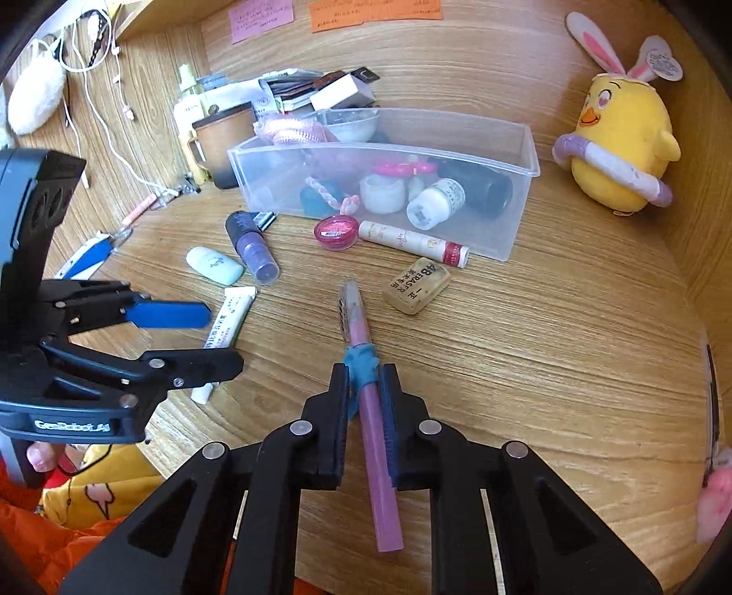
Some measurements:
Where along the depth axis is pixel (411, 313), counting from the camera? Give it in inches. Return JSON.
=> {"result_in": 6}
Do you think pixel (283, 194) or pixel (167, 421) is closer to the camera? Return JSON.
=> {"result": "pixel (167, 421)"}
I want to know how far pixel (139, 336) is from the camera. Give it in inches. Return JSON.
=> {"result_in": 7}
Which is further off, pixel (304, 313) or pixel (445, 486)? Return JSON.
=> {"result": "pixel (304, 313)"}
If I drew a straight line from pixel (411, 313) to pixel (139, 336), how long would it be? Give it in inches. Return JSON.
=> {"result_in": 8}
